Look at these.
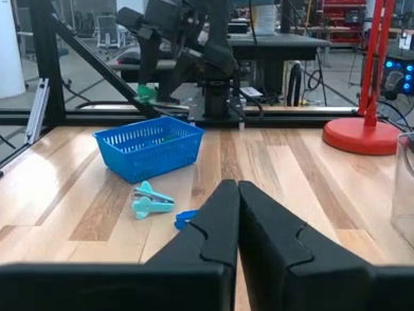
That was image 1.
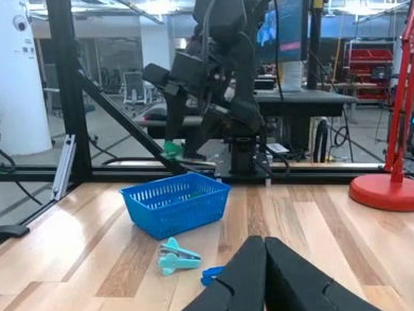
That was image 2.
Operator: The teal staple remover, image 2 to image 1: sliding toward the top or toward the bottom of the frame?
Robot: toward the top
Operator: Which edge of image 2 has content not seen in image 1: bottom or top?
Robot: top
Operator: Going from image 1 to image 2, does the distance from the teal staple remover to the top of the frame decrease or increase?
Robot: increase
